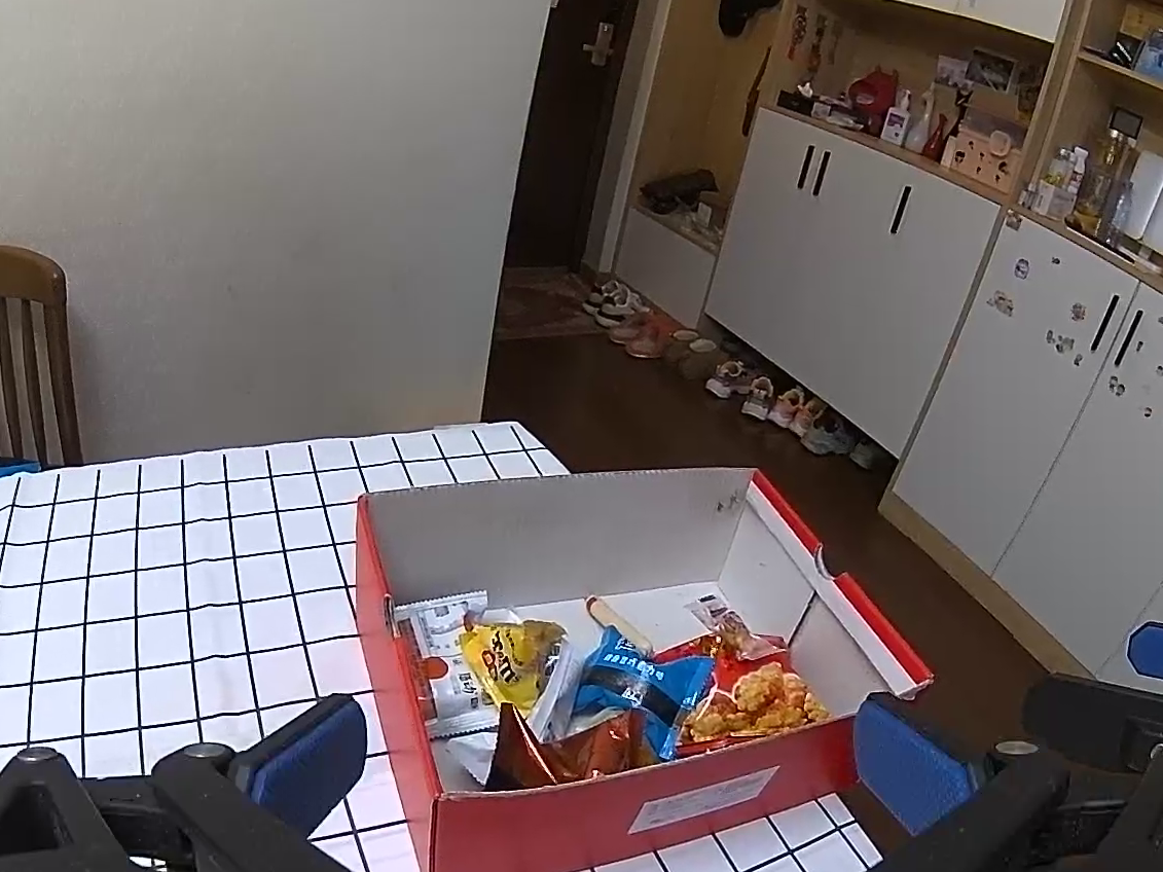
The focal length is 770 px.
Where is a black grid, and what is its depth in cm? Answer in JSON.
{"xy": [56, 583], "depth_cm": 42.9}
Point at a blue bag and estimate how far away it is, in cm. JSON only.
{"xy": [637, 686], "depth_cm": 42.8}
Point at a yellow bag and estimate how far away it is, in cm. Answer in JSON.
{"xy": [518, 660], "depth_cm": 40.1}
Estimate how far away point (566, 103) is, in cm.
267.2
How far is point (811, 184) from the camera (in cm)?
209.4
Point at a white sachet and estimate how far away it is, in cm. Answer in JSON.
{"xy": [441, 645], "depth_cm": 43.4}
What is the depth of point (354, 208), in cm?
111.5
